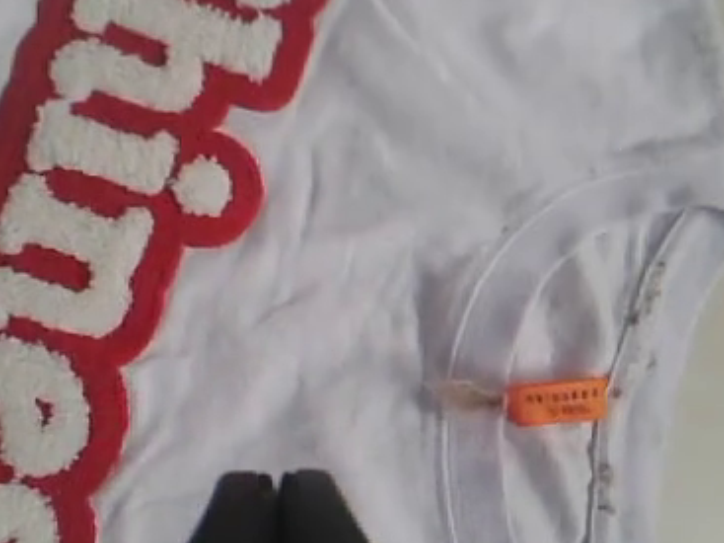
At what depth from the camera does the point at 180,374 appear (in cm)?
29.1

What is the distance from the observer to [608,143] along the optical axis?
35.5 cm

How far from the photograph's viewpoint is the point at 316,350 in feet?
1.002

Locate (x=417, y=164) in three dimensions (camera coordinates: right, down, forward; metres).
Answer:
(0.018, -0.036, 0.329)

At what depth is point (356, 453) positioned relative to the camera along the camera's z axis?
0.996 ft

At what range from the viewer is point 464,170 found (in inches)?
13.15

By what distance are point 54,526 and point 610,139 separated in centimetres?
22.8

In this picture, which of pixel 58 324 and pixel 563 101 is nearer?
pixel 58 324

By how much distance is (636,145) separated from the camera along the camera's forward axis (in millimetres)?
360

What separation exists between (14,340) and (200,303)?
0.056 metres

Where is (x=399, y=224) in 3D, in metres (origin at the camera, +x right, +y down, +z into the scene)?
(0.012, -0.016, 0.322)

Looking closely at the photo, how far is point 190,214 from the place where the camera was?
0.299m

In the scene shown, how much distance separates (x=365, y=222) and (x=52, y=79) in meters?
0.109

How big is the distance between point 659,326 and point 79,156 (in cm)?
20.5

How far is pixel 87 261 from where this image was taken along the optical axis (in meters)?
0.287

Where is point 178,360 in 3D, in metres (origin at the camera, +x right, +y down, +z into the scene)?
(-0.056, 0.027, 0.291)

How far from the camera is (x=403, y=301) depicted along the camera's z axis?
1.044 ft

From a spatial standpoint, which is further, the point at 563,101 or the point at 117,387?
the point at 563,101

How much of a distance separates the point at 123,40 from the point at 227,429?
126mm

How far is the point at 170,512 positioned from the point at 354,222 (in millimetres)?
108
